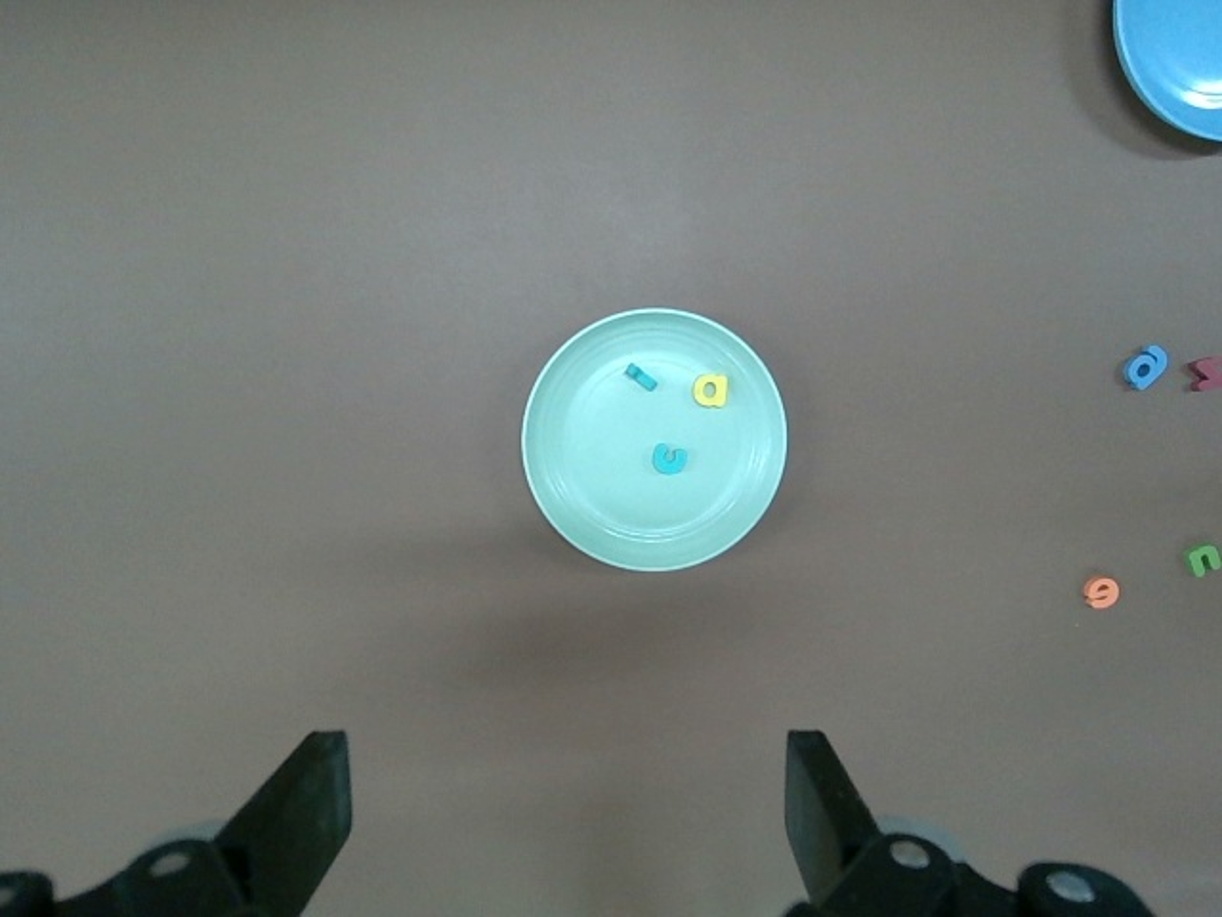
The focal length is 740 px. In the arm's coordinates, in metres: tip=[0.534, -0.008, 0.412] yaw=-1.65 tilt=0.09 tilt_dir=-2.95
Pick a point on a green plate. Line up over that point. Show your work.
Green plate: pixel (596, 421)
Where the gripper would land: (590, 453)
Gap right in the picture ≈ 0.005 m
Gap up in the picture ≈ 0.025 m
Picture right, in the arm's axes = (cos(yaw), sin(yaw)) = (cos(-1.65), sin(-1.65)) = (-0.079, -0.997)
Picture up, in the arm's axes = (-sin(yaw), cos(yaw)) = (0.997, -0.079)
Move = gap right · picture right + gap up · picture up = 0.005 · (-0.079, -0.997) + 0.025 · (0.997, -0.079) = (0.025, -0.007) m
Goal = tip + move = (0.534, -0.008) + (0.025, -0.007) = (0.559, -0.015) m
Distance to move = √(0.025² + (-0.007)²) = 0.026 m
Lined up already (within 0.02 m)? 0.026 ≥ 0.02, so no
